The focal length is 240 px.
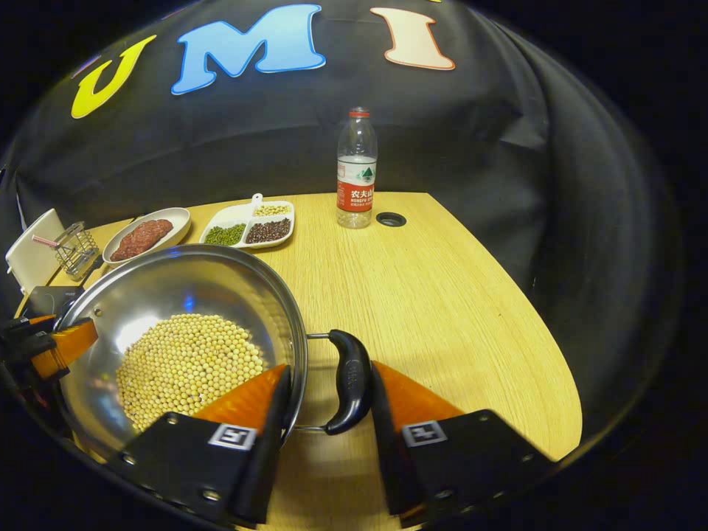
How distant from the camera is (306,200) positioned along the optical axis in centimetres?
49.0

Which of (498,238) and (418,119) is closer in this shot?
(418,119)

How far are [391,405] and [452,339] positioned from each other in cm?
15.3

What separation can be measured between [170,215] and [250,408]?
0.532 metres

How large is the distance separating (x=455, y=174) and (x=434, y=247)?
0.293 metres

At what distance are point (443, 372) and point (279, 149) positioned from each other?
524 millimetres

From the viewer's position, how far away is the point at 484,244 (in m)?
0.580

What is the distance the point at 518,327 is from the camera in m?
0.229

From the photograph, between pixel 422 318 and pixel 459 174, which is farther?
pixel 459 174

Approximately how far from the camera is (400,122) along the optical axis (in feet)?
1.368

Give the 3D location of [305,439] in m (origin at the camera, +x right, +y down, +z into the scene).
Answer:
(-0.032, 0.154, 0.134)

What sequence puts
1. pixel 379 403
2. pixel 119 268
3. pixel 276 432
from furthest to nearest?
pixel 119 268 → pixel 379 403 → pixel 276 432

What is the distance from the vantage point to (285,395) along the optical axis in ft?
0.345

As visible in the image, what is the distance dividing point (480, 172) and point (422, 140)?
0.173 m

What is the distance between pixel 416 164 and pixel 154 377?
2.035 feet

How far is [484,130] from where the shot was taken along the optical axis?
41.8cm

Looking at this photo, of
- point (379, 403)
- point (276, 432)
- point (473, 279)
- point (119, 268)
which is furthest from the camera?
point (473, 279)

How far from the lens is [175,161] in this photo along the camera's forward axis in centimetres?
39.2

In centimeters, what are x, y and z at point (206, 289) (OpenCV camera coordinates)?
(-15.5, 2.9, 21.6)

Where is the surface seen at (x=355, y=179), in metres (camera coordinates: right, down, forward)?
(0.004, -0.145, 0.332)

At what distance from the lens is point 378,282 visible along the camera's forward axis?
0.946 ft

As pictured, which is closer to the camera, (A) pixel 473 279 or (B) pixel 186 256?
(B) pixel 186 256

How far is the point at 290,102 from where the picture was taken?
0.367 m
